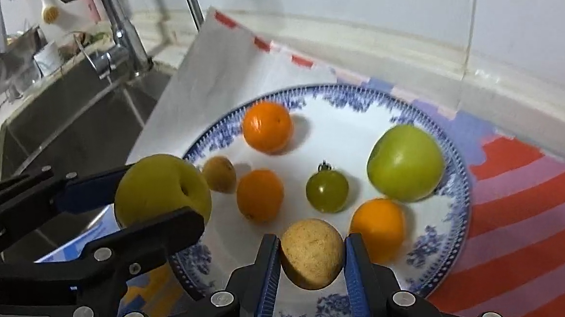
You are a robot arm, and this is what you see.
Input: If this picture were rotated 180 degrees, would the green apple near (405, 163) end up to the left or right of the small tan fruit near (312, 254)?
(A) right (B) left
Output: B
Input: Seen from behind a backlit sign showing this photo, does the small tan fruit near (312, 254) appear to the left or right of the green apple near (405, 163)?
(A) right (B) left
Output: A
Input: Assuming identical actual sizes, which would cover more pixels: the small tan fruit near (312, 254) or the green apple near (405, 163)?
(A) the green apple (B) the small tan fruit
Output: B
